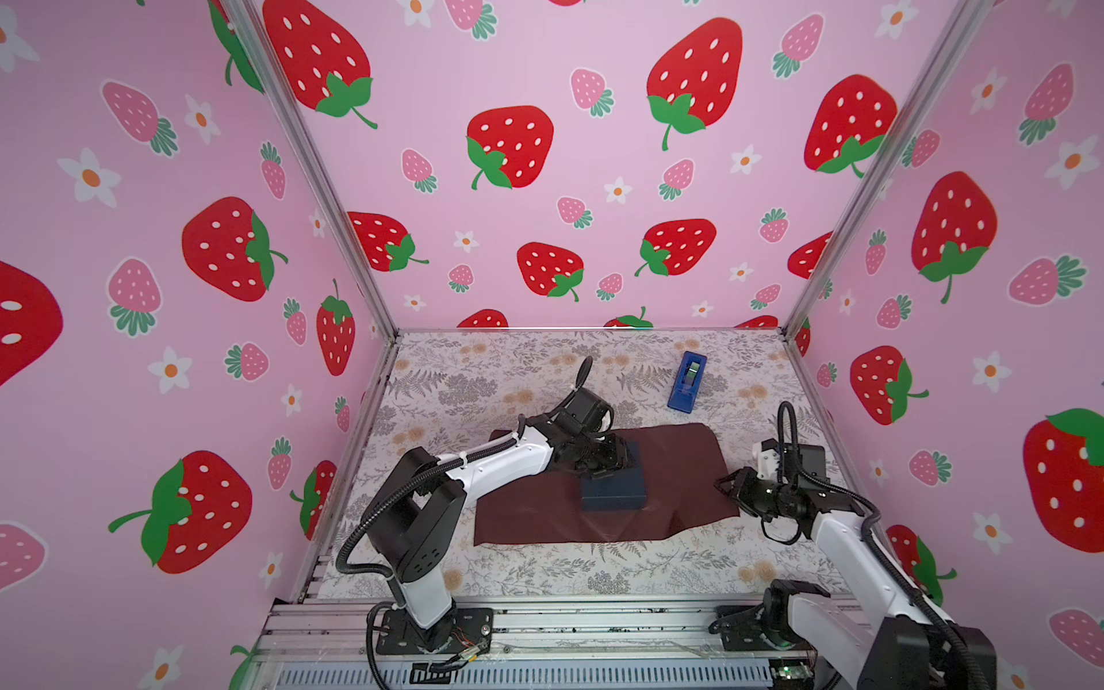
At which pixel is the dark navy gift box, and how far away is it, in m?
(608, 493), 0.841 m
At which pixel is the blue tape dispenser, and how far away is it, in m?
(684, 391), 1.020 m
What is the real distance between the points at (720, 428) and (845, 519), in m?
0.46
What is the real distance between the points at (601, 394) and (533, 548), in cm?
41.8
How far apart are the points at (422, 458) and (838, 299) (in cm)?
106.7
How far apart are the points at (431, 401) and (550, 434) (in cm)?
54.9
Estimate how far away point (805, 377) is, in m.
1.20
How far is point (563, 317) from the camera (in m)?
1.24
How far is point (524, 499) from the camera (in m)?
0.91
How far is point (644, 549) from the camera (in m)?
0.85
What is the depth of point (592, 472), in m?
0.78
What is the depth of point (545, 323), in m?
1.26
